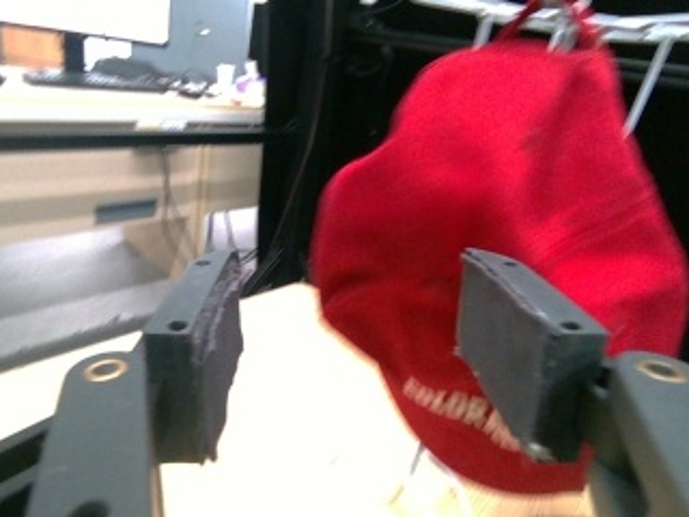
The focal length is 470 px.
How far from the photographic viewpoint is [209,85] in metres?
1.890

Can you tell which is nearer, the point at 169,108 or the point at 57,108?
the point at 57,108

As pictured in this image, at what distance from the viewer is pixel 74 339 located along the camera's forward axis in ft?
4.455

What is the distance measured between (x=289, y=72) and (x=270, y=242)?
577mm

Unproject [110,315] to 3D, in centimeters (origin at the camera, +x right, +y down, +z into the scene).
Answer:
(-79.0, 19.4, 150.5)

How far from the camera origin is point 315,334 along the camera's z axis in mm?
642

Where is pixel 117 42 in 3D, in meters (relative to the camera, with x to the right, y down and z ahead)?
(-0.782, -0.747, 1.527)

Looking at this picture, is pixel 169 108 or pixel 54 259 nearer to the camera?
pixel 169 108

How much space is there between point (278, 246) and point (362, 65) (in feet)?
2.146

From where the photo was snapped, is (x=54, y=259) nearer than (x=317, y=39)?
No

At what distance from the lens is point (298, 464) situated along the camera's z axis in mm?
435

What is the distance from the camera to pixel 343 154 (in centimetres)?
158.0

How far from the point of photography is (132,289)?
5.509 ft

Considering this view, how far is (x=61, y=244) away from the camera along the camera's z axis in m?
1.874

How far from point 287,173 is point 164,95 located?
482mm

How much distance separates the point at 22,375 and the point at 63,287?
1.325 metres

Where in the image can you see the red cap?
[532,203]

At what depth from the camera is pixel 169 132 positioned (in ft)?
3.886
